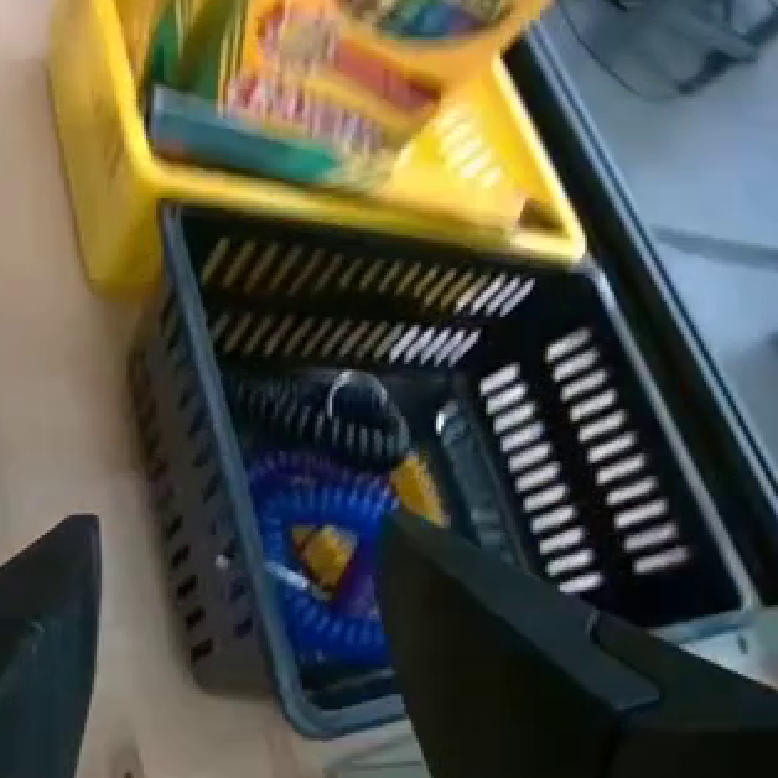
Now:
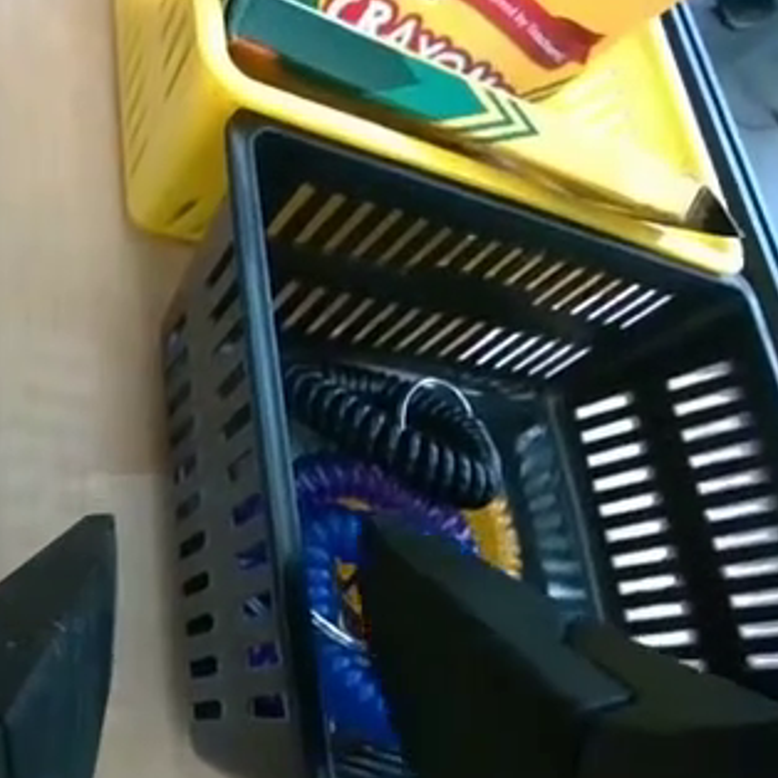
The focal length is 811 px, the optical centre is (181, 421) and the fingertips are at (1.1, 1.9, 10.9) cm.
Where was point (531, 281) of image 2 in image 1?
[416, 287]
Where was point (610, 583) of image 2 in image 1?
[524, 525]
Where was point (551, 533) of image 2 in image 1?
[473, 491]
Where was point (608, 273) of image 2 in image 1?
[475, 273]
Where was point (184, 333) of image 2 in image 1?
[146, 364]
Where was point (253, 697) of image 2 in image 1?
[234, 626]
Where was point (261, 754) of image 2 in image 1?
[248, 670]
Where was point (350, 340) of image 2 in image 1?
[282, 351]
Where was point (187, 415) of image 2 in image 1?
[156, 427]
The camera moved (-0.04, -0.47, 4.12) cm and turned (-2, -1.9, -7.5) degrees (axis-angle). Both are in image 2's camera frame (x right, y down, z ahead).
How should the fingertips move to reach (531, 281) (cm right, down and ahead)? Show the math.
In image 1: (416, 287)
Lens distortion: small
With the camera's turn undone = (416, 287) rotated by (2, 1.9, 7.5) degrees = (465, 290)
Parallax in x = 465 - 531 = -66 px
Pixels from centre = 465 - 181 = 284 px
Depth = (focal length * move right - pixels from centre * move ahead) / parallax = (811 * (-0.04) - 284 * 4.12) / (-66) = (-32.44 - 1170.08) / (-66) = -1202.52 / (-66) = 18.2 cm
Right of the camera = (x - centre x) * depth / focal length = (531 - 181) * 18.2 / 811 = 7.9 cm
Down from the camera = (y - centre y) * depth / focal length = (281 - 421) * 18.2 / 811 = -3.1 cm
From the fingertips = (right, down, depth) - fingertips = (7.9, -3.1, 18.2) - (1.1, 1.9, 10.9) = (6.8, -5.0, 7.3) cm
Would the fingertips close on that exact spot? no
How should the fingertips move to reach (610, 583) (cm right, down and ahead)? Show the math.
In image 1: (524, 525)
Lens distortion: small
With the camera's turn undone = (524, 525) rotated by (2, 1.9, 7.5) degrees = (539, 544)
Parallax in x = 539 - 610 = -71 px
Pixels from centre = 539 - 181 = 358 px
Depth = (focal length * move right - pixels from centre * move ahead) / parallax = (811 * (-0.04) - 358 * 4.12) / (-71) = (-32.44 - 1474.96) / (-71) = -1507.4 / (-71) = 21.2 cm
Right of the camera ≈ 11.4 cm
Down from the camera ≈ 4.3 cm
From the fingertips = (right, down, depth) - fingertips = (11.4, 4.3, 21.2) - (1.1, 1.9, 10.9) = (10.3, 2.4, 10.3) cm
Would the fingertips close on that exact spot? no
